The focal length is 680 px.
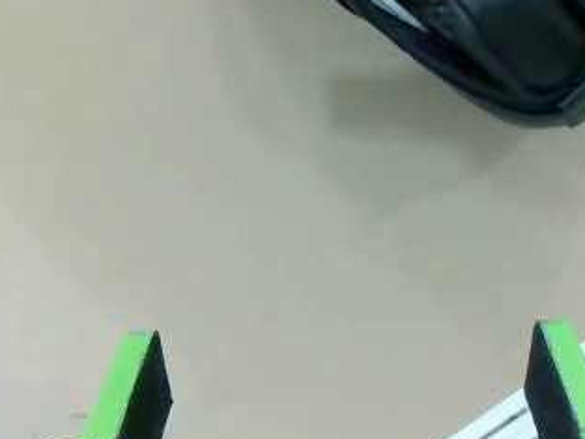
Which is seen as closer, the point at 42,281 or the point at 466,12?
the point at 466,12

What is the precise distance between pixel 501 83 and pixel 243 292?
0.203 meters

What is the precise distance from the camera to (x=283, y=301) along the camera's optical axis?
384 mm

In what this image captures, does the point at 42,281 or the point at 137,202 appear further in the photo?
the point at 42,281

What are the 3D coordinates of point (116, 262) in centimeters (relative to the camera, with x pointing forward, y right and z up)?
(40.2, -10.6, -2.7)

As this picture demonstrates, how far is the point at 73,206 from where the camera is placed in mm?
397

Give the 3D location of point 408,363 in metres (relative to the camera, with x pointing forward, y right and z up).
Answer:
(0.379, 0.065, -0.083)

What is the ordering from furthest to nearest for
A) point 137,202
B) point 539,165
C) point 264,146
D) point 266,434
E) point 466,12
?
point 266,434
point 137,202
point 264,146
point 539,165
point 466,12

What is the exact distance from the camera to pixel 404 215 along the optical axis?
0.352 metres

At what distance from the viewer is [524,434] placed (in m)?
0.531

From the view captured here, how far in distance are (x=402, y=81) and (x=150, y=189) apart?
154 millimetres

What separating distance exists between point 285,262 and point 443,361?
10.6 centimetres

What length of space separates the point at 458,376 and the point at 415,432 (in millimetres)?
48

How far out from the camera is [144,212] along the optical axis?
0.386 meters

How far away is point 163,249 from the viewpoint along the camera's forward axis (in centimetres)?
39.1

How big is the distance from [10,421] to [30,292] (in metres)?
0.123

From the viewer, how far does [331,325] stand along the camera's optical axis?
0.383 metres

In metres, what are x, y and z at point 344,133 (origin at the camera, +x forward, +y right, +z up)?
(0.345, 0.027, 0.044)

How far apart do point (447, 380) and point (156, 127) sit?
217mm

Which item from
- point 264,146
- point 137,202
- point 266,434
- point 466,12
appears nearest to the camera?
point 466,12

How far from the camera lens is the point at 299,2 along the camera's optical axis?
329 millimetres

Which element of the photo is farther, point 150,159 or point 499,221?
point 150,159

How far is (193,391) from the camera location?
420 millimetres
